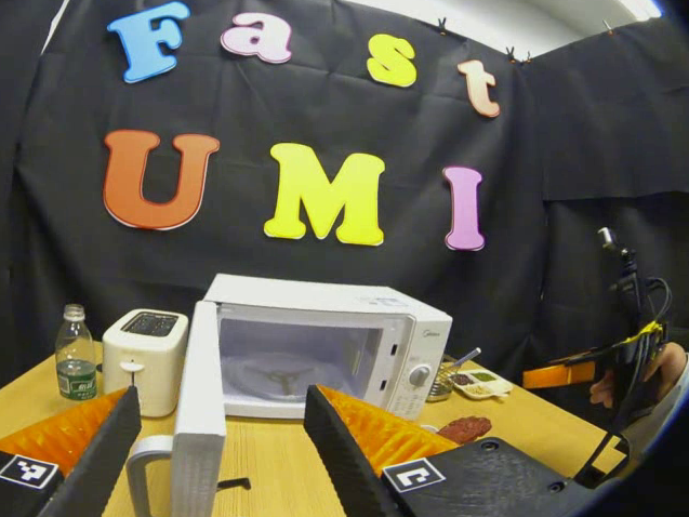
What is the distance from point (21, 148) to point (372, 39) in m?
1.137

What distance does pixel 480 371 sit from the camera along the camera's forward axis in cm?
83.6

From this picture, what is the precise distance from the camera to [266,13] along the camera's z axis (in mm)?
821

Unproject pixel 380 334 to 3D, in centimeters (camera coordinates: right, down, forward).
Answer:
(6.1, 13.3, 53.0)

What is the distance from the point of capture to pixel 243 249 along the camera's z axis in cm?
84.1

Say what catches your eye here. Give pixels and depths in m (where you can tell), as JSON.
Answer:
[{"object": "white microwave", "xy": [347, 337], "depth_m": 0.663}, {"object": "water bottle", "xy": [75, 354]}, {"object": "handle", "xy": [135, 472]}, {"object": "white toaster", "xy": [145, 356], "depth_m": 0.406}]

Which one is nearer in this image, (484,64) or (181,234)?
(181,234)

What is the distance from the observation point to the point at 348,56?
36.43 inches

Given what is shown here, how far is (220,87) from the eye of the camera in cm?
79.8

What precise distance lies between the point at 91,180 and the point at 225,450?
29.58 inches

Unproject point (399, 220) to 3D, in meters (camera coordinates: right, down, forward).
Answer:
(0.165, -0.122, 0.997)

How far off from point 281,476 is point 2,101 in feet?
3.412

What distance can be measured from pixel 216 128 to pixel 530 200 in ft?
3.579

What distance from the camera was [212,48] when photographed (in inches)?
30.53

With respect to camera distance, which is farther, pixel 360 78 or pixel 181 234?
pixel 360 78

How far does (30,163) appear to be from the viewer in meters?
0.545

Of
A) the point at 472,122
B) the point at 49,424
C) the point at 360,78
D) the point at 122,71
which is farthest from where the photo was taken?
the point at 472,122

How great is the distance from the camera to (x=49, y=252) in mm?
620
